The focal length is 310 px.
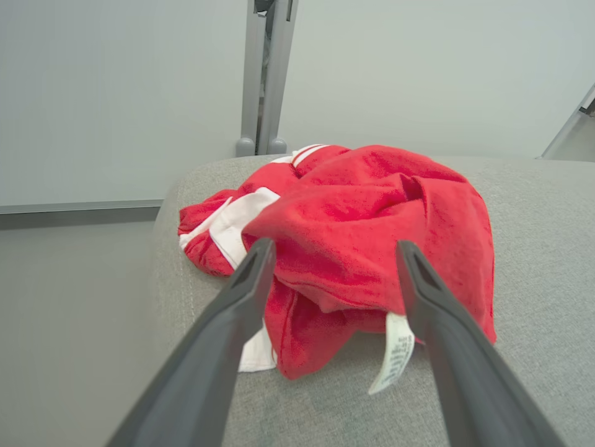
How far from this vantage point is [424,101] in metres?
0.715

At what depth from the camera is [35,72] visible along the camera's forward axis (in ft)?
1.616

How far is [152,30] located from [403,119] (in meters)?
0.553

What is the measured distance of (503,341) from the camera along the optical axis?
226 mm

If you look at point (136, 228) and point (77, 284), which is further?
point (136, 228)

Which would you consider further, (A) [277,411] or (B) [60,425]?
(B) [60,425]

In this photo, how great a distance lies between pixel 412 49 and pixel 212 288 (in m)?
0.642

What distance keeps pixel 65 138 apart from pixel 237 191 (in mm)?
493

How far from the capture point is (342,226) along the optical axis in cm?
13.4

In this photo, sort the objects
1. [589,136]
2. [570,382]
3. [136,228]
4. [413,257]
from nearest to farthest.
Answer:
1. [413,257]
2. [570,382]
3. [136,228]
4. [589,136]

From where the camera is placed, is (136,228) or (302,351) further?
(136,228)

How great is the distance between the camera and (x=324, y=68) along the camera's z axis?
0.606m

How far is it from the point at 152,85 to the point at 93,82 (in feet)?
0.296

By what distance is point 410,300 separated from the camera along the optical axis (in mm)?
86

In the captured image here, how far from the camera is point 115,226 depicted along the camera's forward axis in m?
0.730

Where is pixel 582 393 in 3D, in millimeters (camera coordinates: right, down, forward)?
(215, 129, 204)

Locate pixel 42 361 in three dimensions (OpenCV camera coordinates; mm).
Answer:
(-406, 219, 501)

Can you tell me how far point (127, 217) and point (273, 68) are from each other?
0.487 meters

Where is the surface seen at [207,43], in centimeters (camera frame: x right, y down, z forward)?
(-15.5, -31.0, 53.0)

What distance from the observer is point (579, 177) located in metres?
0.518

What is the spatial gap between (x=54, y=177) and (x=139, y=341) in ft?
1.187

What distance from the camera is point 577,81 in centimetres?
79.2

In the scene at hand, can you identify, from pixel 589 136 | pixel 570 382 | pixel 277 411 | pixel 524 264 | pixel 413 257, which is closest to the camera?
pixel 413 257
